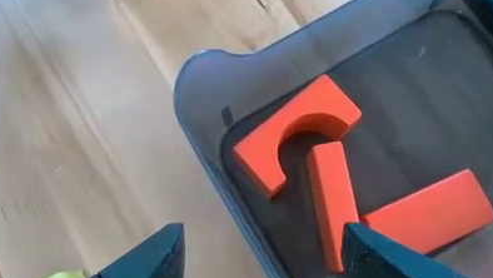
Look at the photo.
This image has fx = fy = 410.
### Question for the scene: gripper goes 1 inch ahead in its facing direction — is the dark grey bin at column 197, row 83 still beyond it? Format: JSON
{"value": true}

### What is the vertical displacement of the dark grey bin at column 197, row 83 from the gripper axis in the gripper's frame? (Unit: inches) Format: JSON Use signs: + is down.
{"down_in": -1.2}

### which way to nudge the arm for the dark grey bin at column 197, row 83, left or right
Format: JSON
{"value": "left"}

